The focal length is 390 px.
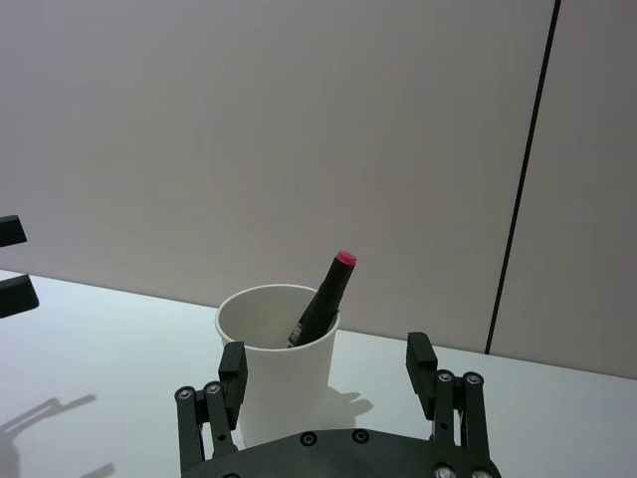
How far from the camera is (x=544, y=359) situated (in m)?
0.412

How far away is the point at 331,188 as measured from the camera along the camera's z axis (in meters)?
0.408

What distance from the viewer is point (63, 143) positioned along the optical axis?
0.479m

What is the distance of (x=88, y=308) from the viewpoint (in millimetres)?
492

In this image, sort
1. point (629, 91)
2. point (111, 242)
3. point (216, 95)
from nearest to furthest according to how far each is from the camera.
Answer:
point (629, 91), point (216, 95), point (111, 242)

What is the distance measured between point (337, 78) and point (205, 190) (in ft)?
0.639

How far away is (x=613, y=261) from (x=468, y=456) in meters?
0.354

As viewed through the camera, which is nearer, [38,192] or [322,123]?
[322,123]

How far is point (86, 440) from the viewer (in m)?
0.321

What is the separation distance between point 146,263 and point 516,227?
44.0 centimetres

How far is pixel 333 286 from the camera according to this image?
0.918ft

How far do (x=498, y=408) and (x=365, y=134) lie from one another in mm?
285

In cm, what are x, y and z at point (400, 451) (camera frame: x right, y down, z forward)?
(2.1, 5.2, 9.5)

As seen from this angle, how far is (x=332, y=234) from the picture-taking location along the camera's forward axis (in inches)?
16.79

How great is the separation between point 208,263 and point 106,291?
16.0 centimetres

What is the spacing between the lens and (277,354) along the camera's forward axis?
0.248 m

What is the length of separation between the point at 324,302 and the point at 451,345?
0.731 ft

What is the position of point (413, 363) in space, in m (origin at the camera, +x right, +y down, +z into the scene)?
(0.039, 0.050, 0.155)

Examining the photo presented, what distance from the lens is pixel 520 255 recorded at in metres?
0.378

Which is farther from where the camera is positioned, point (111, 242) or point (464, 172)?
point (111, 242)

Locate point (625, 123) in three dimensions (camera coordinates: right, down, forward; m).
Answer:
(0.249, -0.093, 0.313)

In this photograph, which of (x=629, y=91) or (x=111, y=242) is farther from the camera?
(x=111, y=242)

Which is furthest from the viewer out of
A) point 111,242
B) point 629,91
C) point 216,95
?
point 111,242
